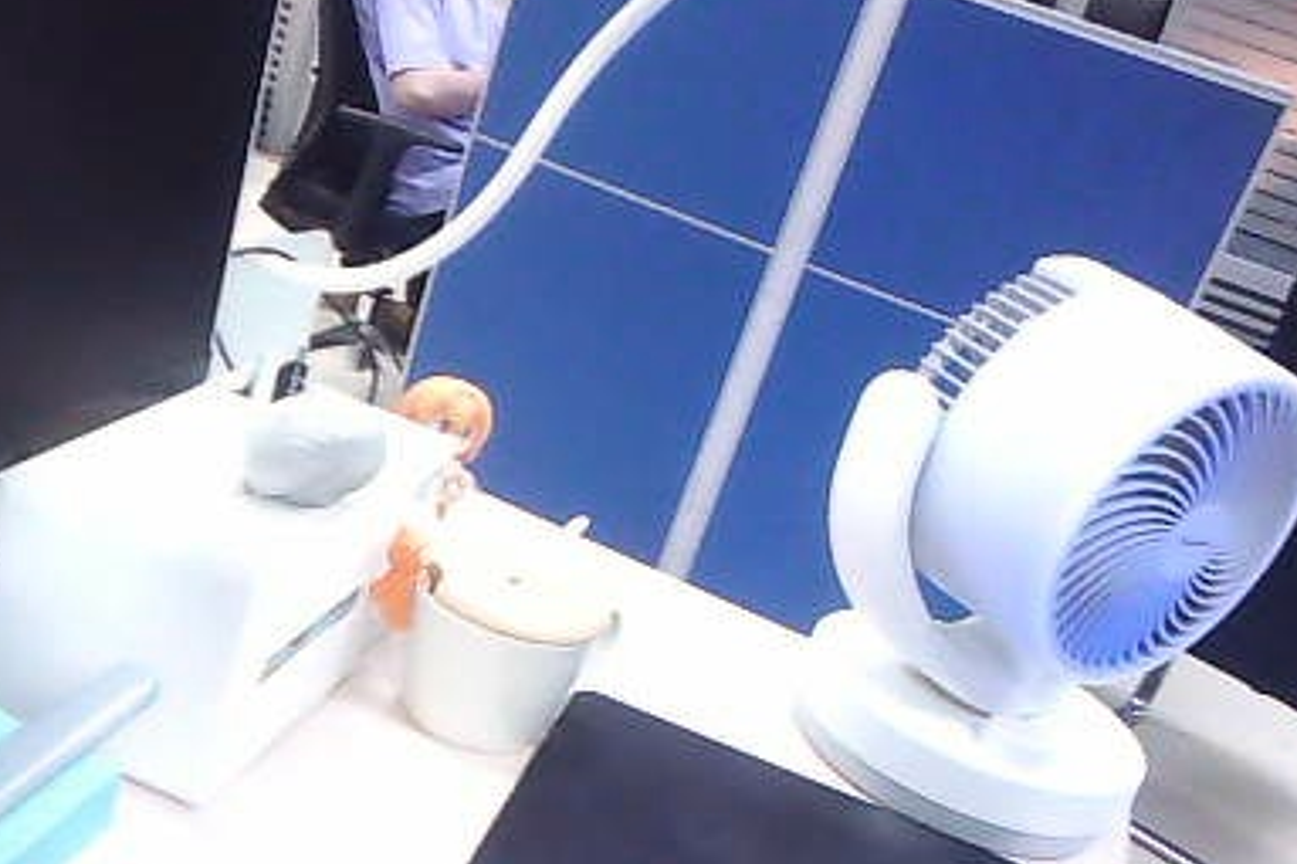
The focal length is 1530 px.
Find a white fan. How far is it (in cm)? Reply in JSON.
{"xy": [1092, 462], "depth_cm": 75.5}
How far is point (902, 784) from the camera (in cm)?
85.6
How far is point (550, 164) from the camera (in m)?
2.688
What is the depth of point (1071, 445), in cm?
76.4
